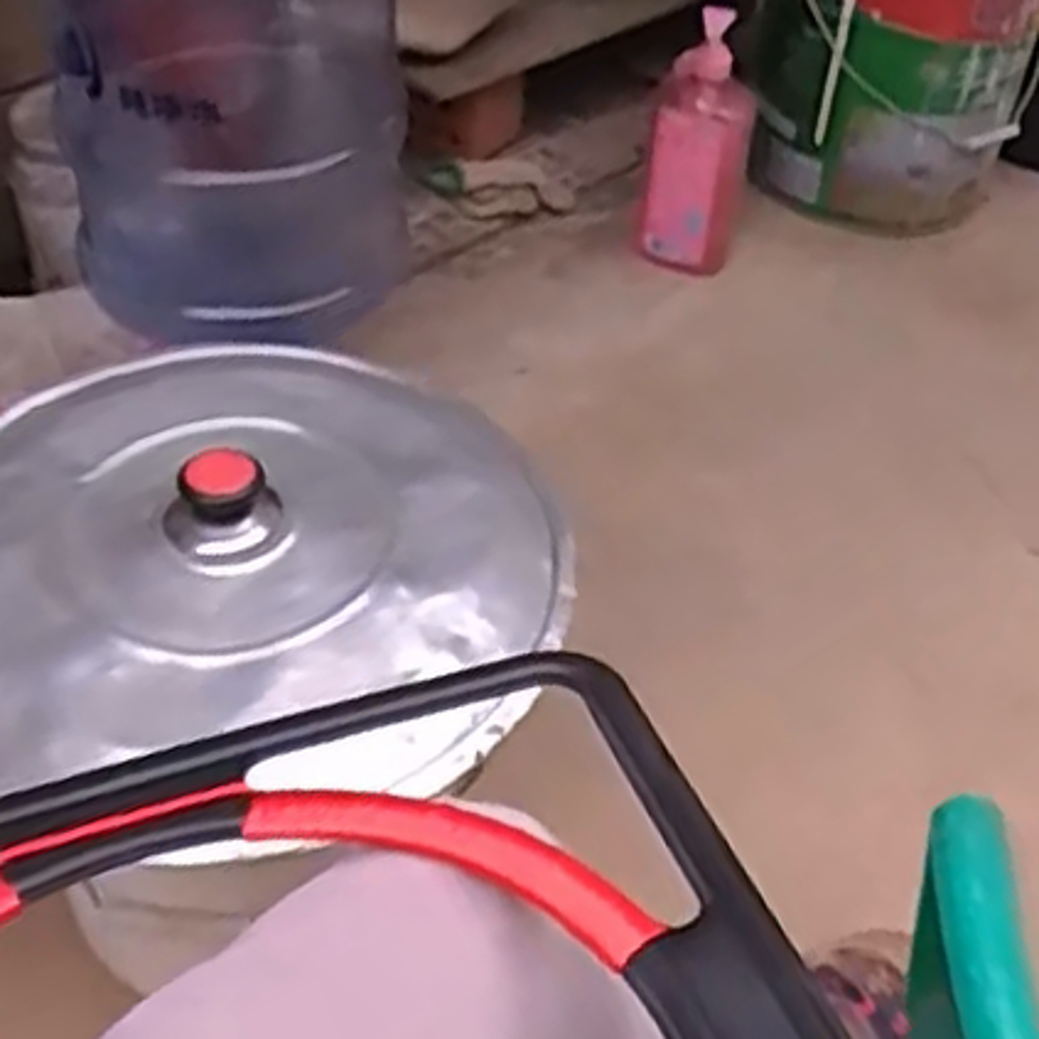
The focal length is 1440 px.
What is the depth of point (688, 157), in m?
1.32
